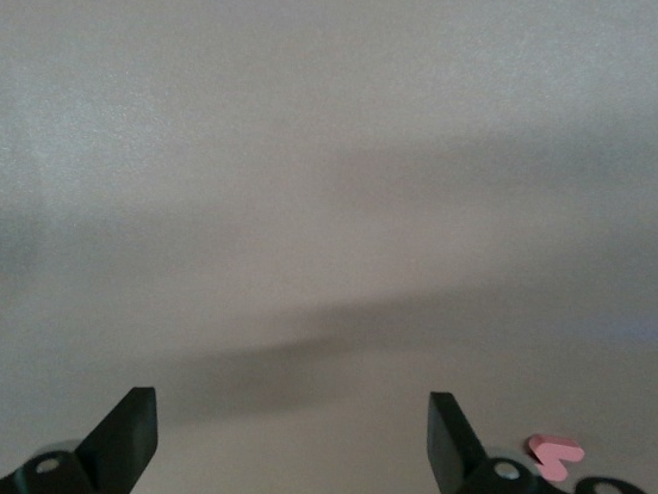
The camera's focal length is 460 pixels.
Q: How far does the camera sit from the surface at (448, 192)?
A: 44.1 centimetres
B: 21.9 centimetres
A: B
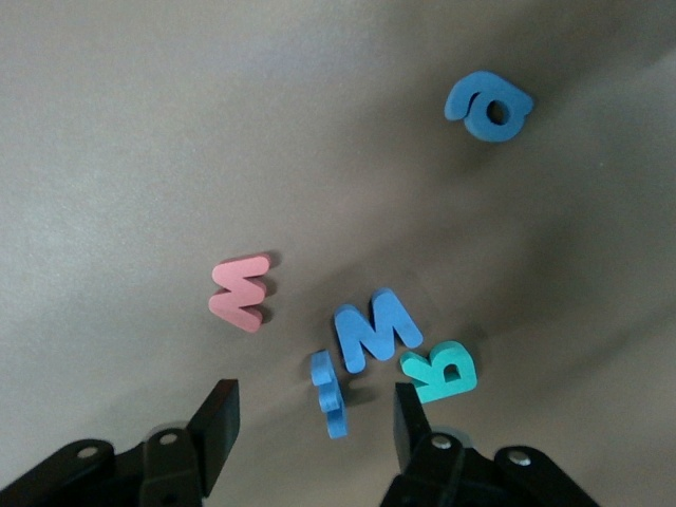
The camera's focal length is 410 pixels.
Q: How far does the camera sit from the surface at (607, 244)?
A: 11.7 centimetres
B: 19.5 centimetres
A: B
